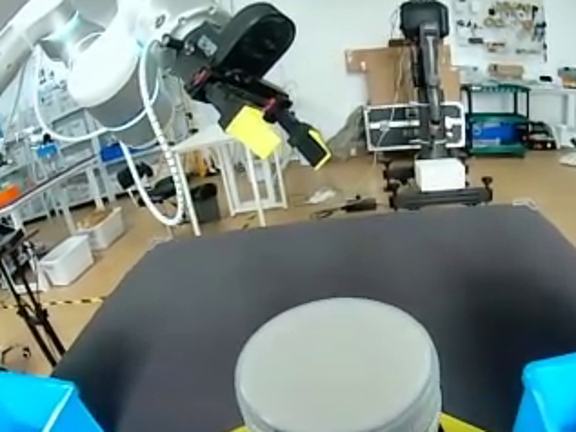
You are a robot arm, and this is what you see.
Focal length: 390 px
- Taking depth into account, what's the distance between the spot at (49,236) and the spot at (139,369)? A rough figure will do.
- 13 feet
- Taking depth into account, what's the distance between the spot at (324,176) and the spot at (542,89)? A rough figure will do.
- 9 feet
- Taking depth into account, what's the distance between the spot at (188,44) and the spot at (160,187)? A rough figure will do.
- 8 feet
